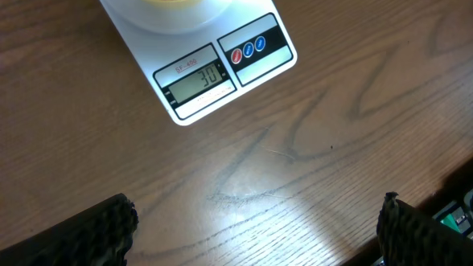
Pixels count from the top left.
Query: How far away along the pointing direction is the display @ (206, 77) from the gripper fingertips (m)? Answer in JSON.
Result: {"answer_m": 0.191}
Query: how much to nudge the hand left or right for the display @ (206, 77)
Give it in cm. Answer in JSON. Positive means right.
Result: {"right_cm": -5.5}
